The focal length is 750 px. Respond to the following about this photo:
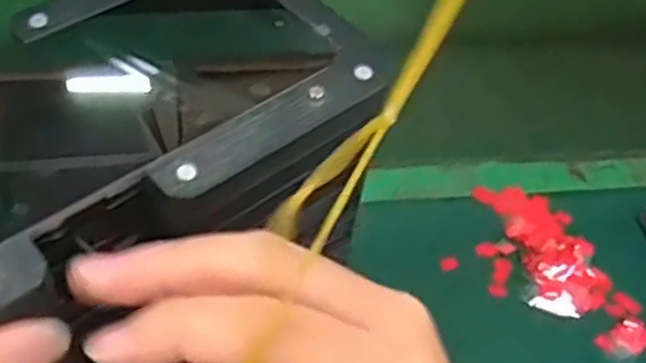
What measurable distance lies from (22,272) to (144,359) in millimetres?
44

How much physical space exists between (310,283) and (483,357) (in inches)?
15.26

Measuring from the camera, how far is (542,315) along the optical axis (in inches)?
21.86

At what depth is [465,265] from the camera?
58.2 cm

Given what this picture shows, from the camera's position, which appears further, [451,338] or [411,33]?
[411,33]

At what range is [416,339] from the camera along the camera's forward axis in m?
0.214

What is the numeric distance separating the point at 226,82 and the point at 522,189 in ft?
0.902

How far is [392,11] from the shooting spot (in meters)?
0.867

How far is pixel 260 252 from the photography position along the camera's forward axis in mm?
211

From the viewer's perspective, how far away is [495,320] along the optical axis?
563mm

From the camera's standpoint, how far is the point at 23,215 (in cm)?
21.4

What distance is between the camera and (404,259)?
0.588 metres

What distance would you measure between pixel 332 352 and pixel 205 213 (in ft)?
0.221

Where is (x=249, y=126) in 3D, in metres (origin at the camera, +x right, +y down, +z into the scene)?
(-0.024, -0.018, 0.246)

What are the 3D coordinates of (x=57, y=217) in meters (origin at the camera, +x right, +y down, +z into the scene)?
(-0.078, 0.011, 0.218)

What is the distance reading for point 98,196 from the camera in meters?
0.226

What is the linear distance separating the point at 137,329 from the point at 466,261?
1.382 ft

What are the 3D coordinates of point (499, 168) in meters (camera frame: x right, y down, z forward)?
(0.144, -0.011, 0.631)

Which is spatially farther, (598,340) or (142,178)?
(598,340)

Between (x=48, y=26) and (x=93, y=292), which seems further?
(x=48, y=26)

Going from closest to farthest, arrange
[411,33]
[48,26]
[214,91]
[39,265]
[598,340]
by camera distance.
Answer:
[39,265] < [48,26] < [214,91] < [598,340] < [411,33]

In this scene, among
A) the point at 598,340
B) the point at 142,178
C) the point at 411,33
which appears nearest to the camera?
the point at 142,178
